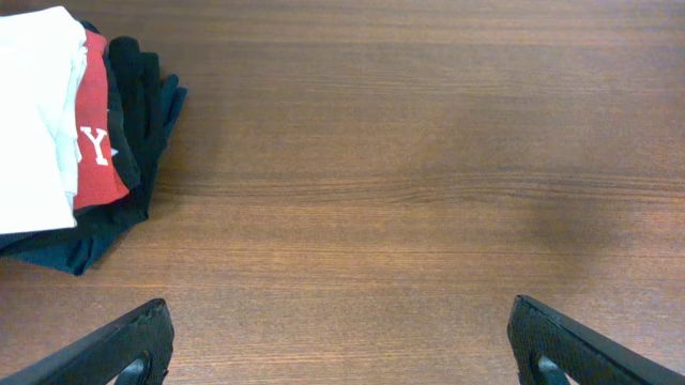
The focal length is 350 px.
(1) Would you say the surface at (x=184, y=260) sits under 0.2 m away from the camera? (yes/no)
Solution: No.
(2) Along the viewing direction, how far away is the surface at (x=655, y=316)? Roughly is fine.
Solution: 0.36 m.
